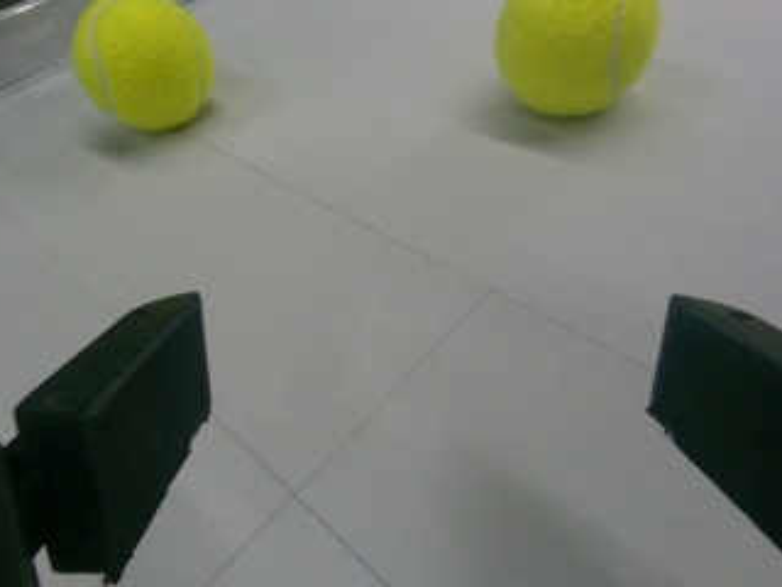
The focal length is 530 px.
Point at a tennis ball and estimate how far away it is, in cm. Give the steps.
Pixel: (573, 42)
Endpoints: (497, 57), (648, 57)
Apparent size = 648 - 497 = 151 px
Physical size ≈ 6.2 cm
Depth = focal length · physical size / apparent size = 530 · 6.2 / 151 = 21.8 cm
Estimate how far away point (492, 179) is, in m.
0.23
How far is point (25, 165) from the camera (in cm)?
28.8
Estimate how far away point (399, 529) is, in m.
0.14
